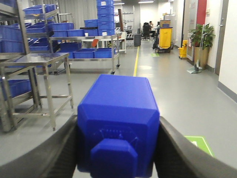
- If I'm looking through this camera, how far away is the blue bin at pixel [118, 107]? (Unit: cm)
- 9.6 cm.
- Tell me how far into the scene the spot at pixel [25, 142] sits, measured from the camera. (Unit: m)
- 1.869 m.
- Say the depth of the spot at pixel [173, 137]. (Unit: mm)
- 90 mm.
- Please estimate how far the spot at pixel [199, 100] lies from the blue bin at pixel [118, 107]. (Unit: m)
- 2.848 m.
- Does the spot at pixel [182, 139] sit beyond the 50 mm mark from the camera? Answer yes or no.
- Yes.
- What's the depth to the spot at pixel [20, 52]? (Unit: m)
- 2.385 m.
